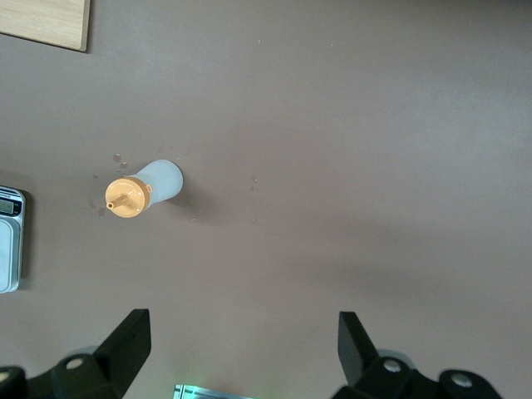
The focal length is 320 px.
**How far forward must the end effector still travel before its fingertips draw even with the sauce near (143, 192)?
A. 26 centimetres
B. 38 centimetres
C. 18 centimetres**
A

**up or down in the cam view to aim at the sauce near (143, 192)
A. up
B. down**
A

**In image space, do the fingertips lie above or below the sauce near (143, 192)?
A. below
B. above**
A

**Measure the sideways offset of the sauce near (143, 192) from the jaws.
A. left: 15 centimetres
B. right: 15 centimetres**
A

